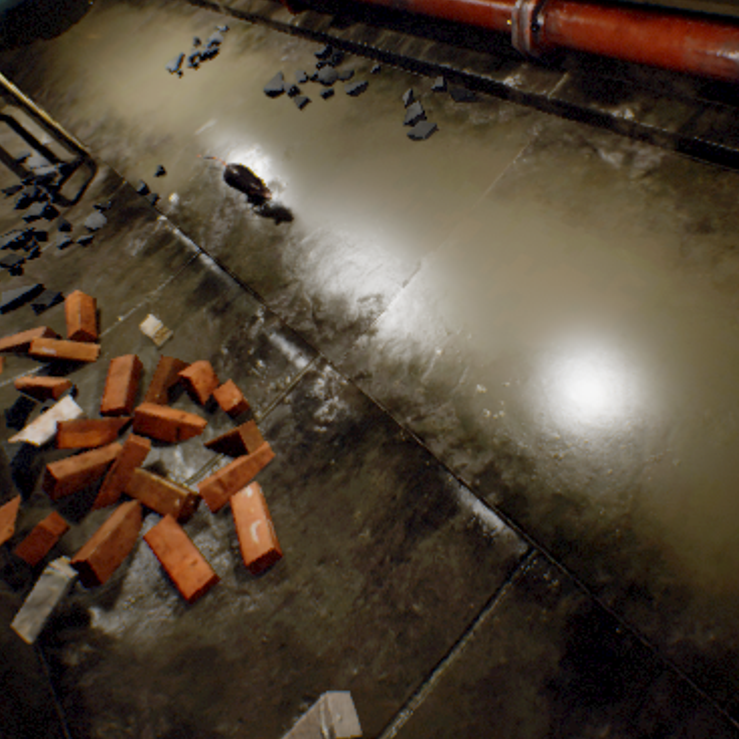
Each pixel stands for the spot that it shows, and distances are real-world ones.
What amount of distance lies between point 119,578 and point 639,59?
2.82 m

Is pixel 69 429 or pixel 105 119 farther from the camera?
pixel 105 119

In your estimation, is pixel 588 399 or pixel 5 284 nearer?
pixel 588 399

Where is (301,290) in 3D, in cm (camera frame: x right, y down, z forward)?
(-35, -42, 334)

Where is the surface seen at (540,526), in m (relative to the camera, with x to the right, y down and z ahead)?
(0.59, 0.52, 2.27)

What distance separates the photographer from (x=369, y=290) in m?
3.11

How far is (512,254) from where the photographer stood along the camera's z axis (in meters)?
2.80

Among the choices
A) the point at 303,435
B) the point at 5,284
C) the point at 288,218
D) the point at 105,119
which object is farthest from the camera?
the point at 105,119

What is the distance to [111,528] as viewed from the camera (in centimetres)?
261

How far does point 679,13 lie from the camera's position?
226cm

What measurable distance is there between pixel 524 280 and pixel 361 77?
2.10 meters

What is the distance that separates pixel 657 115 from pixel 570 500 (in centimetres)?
166

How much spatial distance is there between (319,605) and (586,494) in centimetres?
98

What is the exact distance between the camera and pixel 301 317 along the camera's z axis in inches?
128

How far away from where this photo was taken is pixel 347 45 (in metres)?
4.08

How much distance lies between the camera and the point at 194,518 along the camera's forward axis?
271cm

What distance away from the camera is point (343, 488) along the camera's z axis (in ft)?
8.35

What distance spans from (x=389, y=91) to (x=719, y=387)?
261 cm

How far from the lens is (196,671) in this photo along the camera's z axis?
7.56ft

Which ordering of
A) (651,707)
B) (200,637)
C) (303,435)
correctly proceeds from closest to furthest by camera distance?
1. (651,707)
2. (200,637)
3. (303,435)

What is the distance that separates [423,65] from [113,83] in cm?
358

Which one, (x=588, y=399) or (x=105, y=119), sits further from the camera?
(x=105, y=119)

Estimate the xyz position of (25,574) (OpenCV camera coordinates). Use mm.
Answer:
(-1283, 740, 2661)
